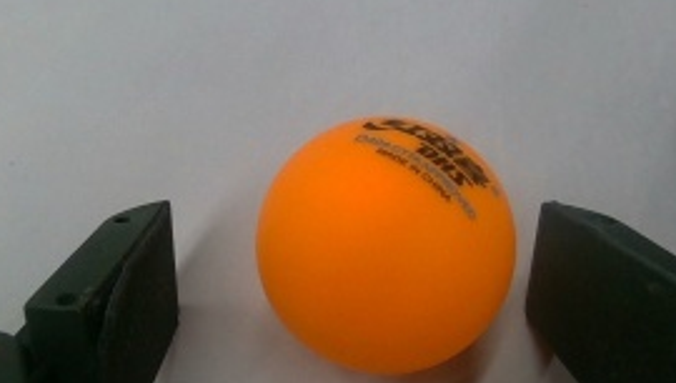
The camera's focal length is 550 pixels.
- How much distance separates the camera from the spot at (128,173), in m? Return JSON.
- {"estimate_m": 0.117}
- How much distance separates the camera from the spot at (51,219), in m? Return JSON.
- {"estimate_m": 0.110}
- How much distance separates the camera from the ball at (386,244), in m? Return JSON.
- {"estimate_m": 0.069}
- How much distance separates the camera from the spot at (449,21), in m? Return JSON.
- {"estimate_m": 0.145}
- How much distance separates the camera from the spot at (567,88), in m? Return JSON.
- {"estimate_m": 0.135}
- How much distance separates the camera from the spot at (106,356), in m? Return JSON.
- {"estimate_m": 0.063}
